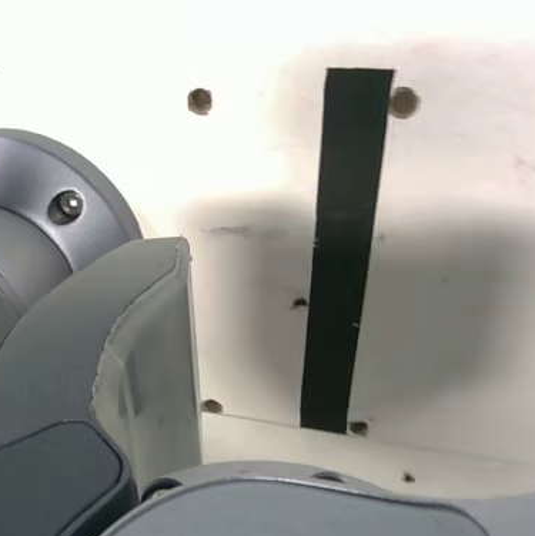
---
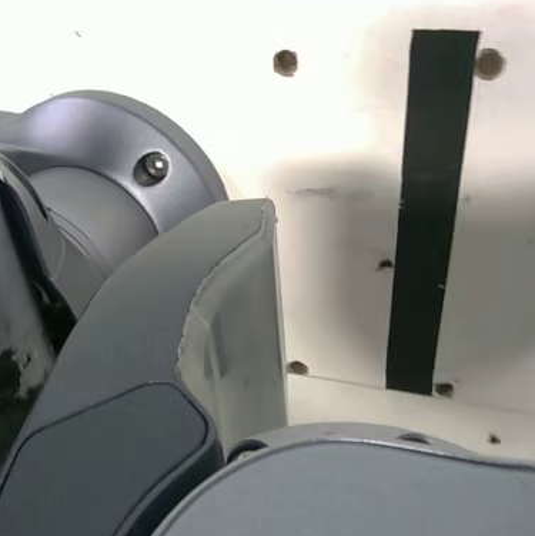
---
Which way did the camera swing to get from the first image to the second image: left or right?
Left
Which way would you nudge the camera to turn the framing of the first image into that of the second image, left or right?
Left
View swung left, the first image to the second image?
Yes
